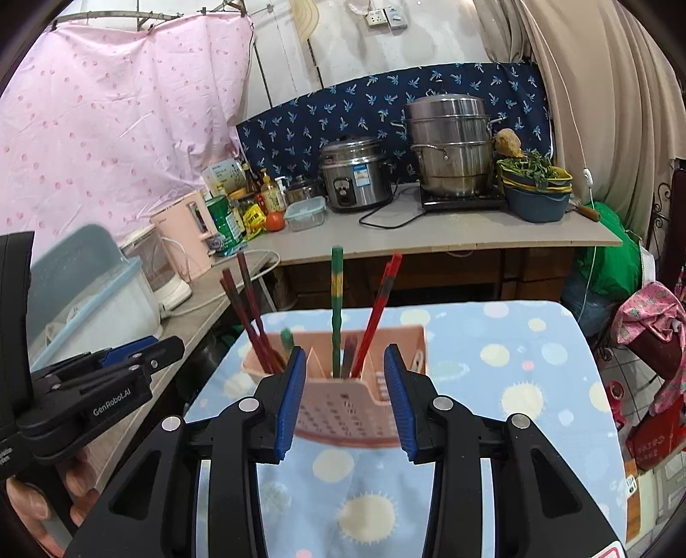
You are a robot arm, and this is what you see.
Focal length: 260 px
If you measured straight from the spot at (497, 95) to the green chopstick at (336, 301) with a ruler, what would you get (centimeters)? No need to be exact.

~115 cm

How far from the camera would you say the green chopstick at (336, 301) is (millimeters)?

~216 mm

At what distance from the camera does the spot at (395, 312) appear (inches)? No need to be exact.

~20 in

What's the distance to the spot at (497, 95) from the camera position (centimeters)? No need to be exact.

~74 cm

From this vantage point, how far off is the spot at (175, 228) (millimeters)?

~650 mm

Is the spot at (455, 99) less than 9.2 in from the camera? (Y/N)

N

